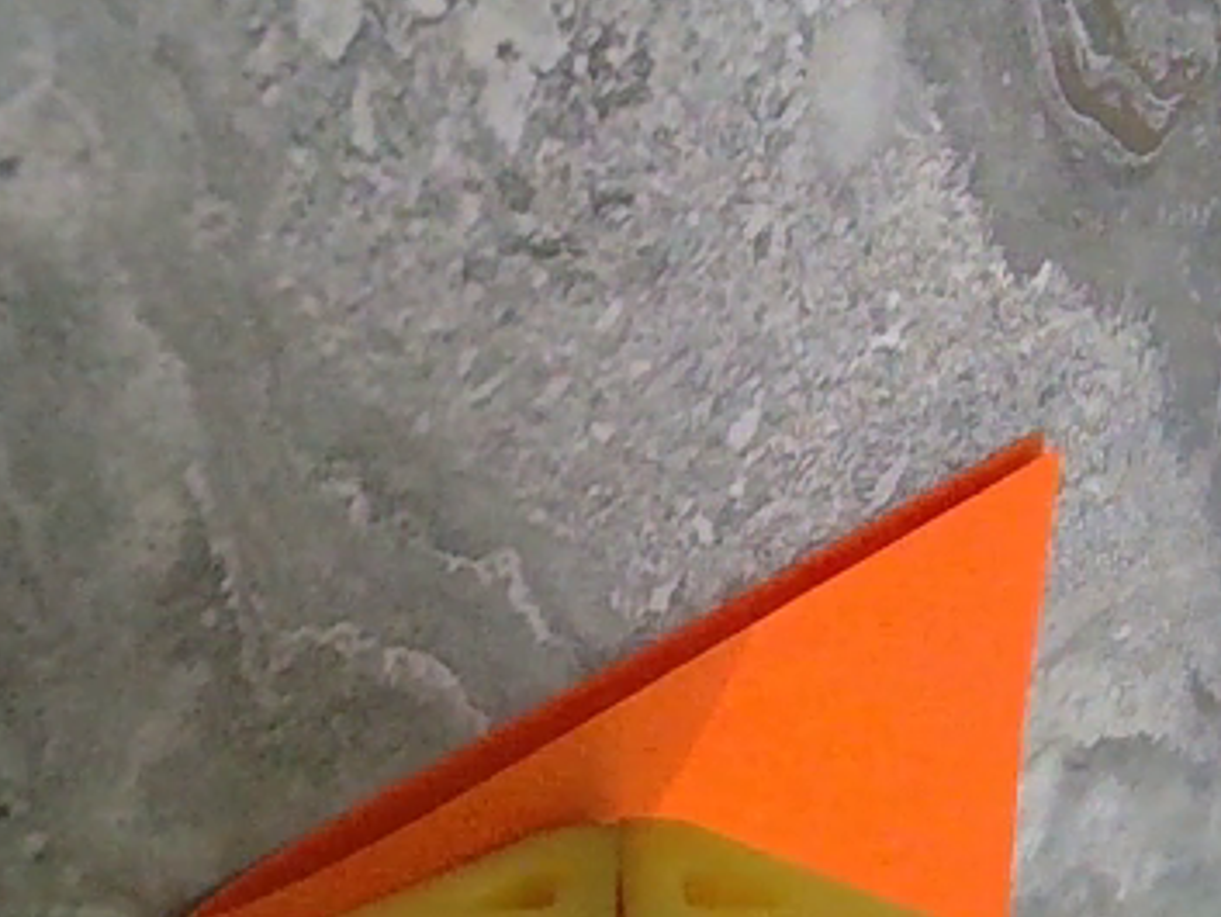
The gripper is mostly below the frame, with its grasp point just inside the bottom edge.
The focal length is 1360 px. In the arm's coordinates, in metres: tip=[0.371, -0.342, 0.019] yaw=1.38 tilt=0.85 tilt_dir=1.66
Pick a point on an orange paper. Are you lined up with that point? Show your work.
Orange paper: pixel (831, 721)
Spot straight below the gripper: (573, 876)
Gap right in the image ≈ 0.030 m
Gap up in the image ≈ 0.001 m
Image right, in the arm's axes = (cos(yaw), sin(yaw)) = (cos(1.38), sin(1.38)) = (0.190, 0.982)
Image up, in the arm's axes = (-sin(yaw), cos(yaw)) = (-0.982, 0.190)
Move = gap right × image right + gap up × image up = 0.030 × (0.190, 0.982) + 0.001 × (-0.982, 0.190) = (0.005, 0.030) m
New position = tip + move = (0.371, -0.342) + (0.005, 0.030) = (0.376, -0.312) m
Distance to move = √(0.005² + 0.030²) = 0.030 m
Lined up (within 0.02 m)? 0.030 ≥ 0.02, so no
